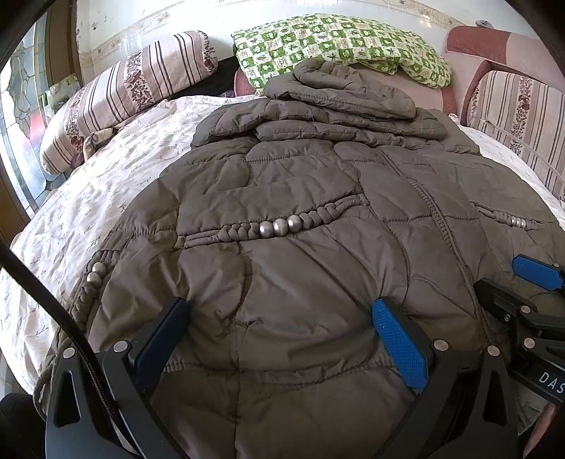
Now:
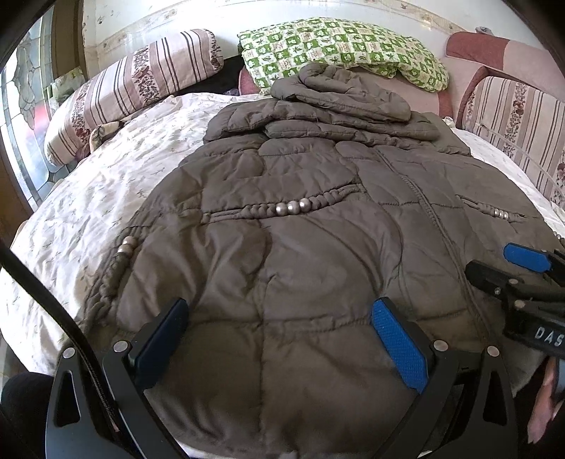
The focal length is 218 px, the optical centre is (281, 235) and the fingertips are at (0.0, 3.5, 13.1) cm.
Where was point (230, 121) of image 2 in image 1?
[218, 125]
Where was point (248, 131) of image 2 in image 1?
[238, 134]
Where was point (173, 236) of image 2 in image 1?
[142, 265]
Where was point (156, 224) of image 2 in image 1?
[127, 248]
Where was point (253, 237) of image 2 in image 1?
[230, 268]
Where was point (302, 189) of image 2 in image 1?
[292, 202]
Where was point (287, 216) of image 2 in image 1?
[273, 239]
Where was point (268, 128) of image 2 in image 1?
[258, 130]
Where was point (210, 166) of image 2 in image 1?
[191, 176]
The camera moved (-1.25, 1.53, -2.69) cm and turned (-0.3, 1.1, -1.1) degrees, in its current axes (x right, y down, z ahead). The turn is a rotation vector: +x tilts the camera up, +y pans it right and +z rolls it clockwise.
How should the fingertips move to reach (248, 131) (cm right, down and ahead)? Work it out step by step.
Match in image 1: (238, 134)
Lens distortion: small
Without the rotation = (238, 134) rotated by (0.3, -1.1, 1.1) degrees = (235, 131)
Shift in x = 235 - 248 = -13 px
Pixels from centre = 235 - 281 = -46 px
Depth = (focal length * move right - pixels from centre * move ahead) / shift = (218 * (-1.25) - (-46) * (-2.69)) / (-13) = (-272.5 - 123.74) / (-13) = -396.24 / (-13) = 30.5 cm
Right of the camera: about -5.0 cm
Down from the camera: about -16.1 cm
Offset = (right, down, depth) - fingertips = (-5.0, -16.1, 30.5) - (0.0, 3.5, 13.1) = (-5.0, -19.6, 17.4) cm
Between the fingers? no
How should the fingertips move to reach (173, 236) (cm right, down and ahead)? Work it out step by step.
Match in image 1: (142, 265)
Lens distortion: too large to triangulate
Depth by eye: about 13.6 cm
Right of the camera: about -7.4 cm
Down from the camera: about 0.0 cm
Offset = (right, down, depth) - fingertips = (-7.4, 0.0, 13.6) - (0.0, 3.5, 13.1) = (-7.4, -3.5, 0.5) cm
Between the fingers? no
